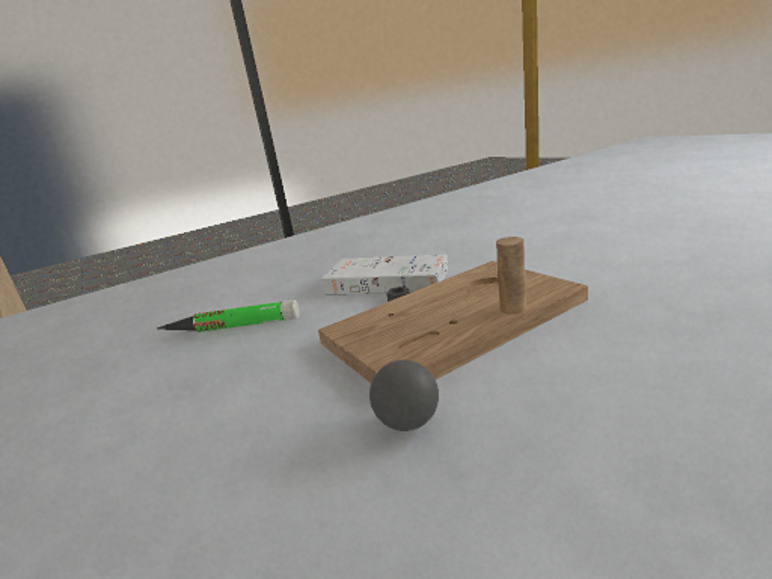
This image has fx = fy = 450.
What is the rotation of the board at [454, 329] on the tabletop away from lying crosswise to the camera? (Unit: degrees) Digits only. 33
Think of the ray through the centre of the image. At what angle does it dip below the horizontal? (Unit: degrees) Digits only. 22
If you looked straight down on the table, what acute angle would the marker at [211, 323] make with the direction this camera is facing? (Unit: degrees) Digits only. 88
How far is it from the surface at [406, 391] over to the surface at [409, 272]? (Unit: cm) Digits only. 22
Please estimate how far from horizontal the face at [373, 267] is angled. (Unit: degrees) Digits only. 0
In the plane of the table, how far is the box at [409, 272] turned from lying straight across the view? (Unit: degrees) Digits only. 16
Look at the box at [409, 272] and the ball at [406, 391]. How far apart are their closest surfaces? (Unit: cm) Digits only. 17
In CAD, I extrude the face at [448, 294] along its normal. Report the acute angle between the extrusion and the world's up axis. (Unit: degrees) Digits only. 0
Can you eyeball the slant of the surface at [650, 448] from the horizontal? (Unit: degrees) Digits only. 0
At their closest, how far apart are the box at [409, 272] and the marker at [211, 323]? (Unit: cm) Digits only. 4
